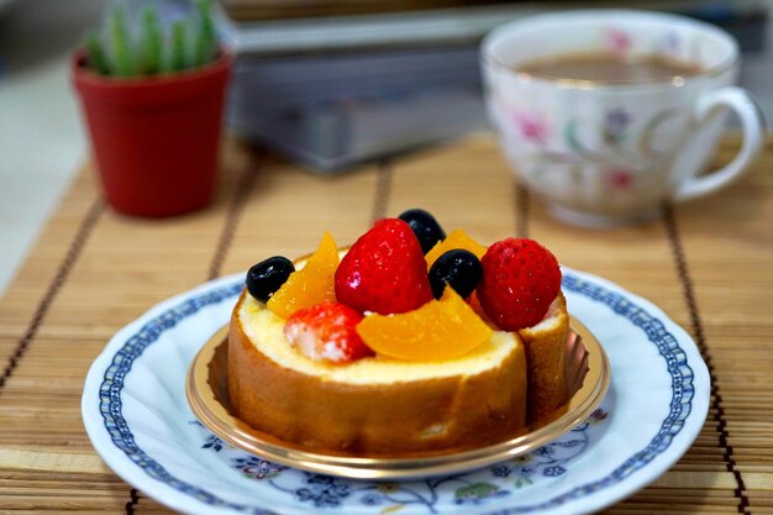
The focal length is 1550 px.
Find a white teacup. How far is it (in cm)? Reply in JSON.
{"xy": [615, 119], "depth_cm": 56.4}
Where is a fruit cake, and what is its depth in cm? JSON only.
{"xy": [399, 341], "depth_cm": 40.4}
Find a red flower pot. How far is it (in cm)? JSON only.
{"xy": [156, 136], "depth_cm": 60.9}
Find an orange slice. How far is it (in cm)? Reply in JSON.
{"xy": [426, 331], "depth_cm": 40.6}
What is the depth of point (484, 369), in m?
0.403
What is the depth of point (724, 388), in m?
0.472
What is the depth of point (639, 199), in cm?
58.8
